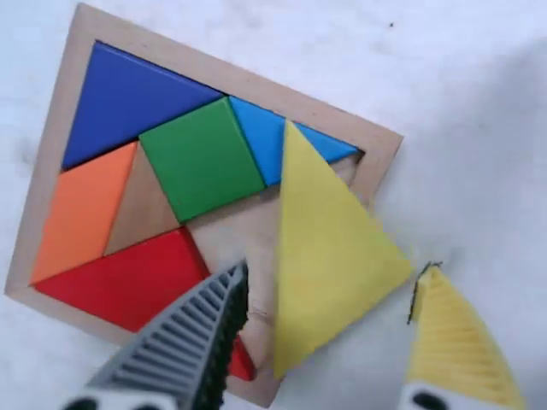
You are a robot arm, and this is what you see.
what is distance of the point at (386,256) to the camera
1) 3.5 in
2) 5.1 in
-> 2
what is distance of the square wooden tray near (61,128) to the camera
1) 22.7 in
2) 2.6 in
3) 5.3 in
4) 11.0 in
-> 3
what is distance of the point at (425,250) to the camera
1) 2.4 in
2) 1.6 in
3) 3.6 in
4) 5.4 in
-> 4
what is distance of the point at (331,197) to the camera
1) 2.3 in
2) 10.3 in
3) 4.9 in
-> 3
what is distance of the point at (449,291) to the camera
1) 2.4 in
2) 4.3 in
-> 2
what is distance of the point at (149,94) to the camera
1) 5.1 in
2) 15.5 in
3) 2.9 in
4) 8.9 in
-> 1
